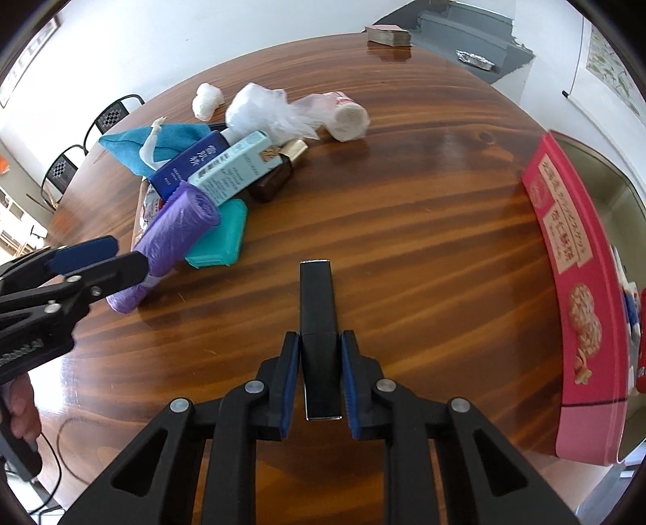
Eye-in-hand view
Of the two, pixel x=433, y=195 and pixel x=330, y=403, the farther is pixel x=433, y=195.
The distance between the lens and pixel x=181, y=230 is 126 mm.
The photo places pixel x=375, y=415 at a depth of 69 mm.
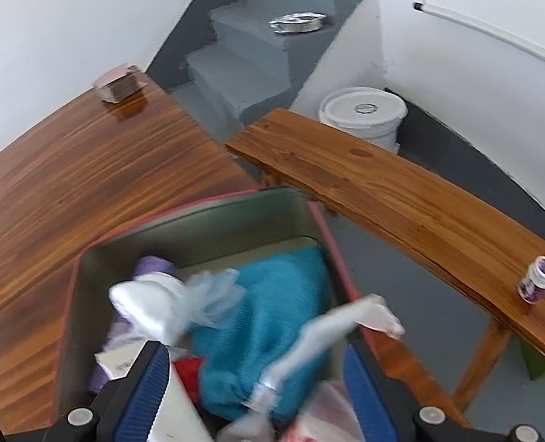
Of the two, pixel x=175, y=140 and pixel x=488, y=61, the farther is pixel x=488, y=61.
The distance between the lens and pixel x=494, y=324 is 523 mm.
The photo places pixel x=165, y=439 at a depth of 123 mm.
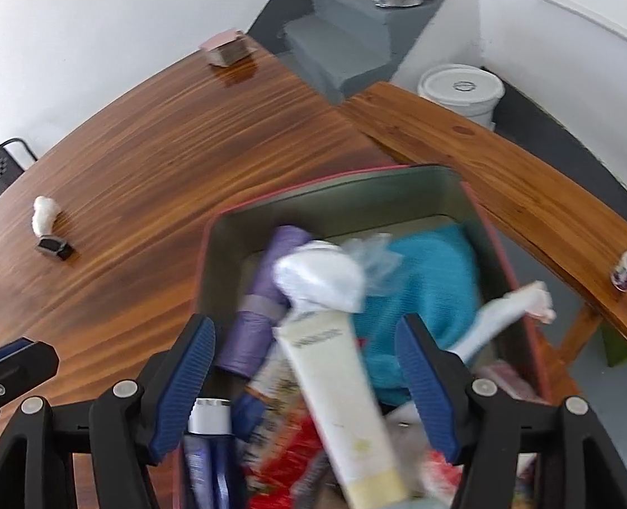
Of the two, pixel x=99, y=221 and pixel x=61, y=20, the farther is pixel x=61, y=20.
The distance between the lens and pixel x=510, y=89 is 1055 mm.
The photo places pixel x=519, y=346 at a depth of 145 mm.
